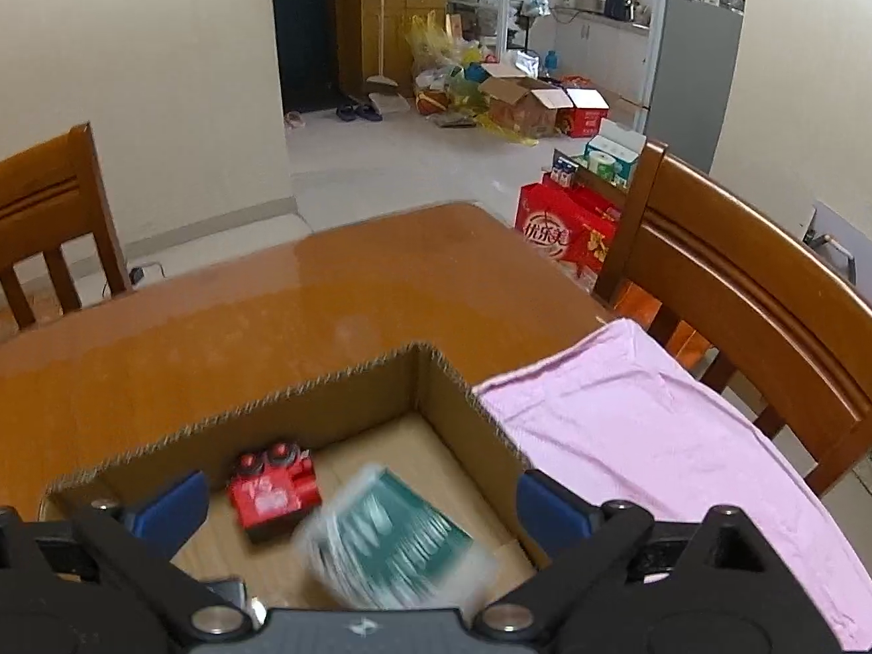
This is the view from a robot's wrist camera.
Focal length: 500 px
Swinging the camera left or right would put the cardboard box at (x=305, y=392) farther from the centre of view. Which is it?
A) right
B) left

A) right

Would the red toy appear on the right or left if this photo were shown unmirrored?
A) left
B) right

A) left

